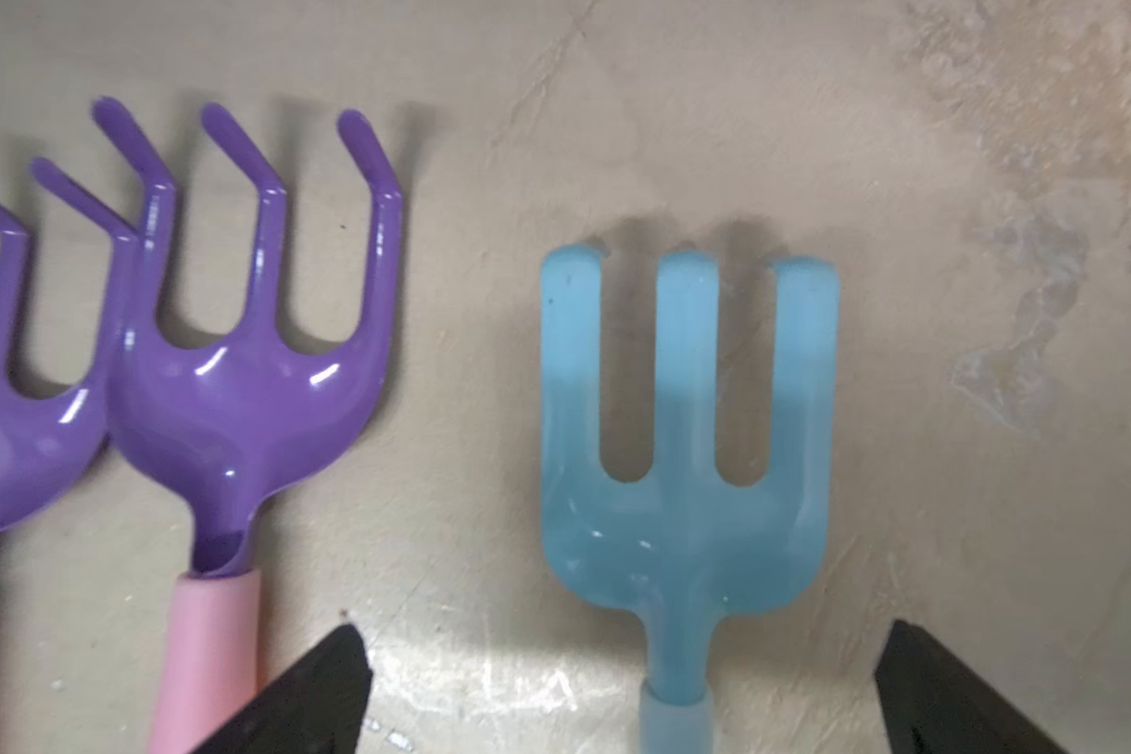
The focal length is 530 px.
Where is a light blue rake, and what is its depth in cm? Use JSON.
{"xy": [676, 546], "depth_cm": 12.1}
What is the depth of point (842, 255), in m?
0.153
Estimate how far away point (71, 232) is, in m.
0.154
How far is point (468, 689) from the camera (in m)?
0.144
